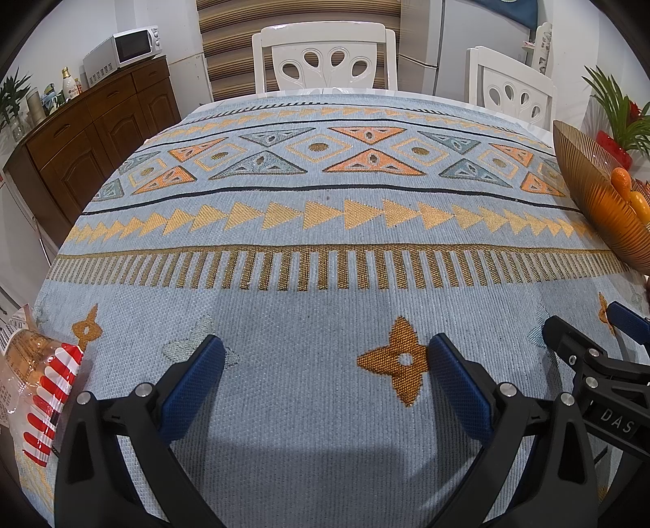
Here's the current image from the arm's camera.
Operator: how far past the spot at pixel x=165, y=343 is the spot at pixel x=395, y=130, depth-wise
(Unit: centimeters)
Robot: 12.9 cm.
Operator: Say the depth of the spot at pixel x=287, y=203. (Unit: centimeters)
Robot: 17.3 cm.
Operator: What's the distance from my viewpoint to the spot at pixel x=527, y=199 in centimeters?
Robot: 18.1 cm.
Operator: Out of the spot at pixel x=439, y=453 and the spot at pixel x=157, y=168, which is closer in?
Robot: The spot at pixel x=439, y=453.
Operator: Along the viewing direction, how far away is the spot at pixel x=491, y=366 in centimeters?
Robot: 10.0 cm.
